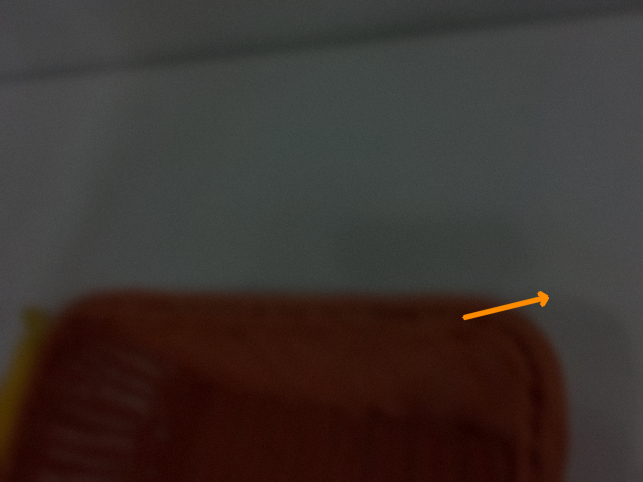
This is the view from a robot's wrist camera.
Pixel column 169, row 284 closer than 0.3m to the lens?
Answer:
No.
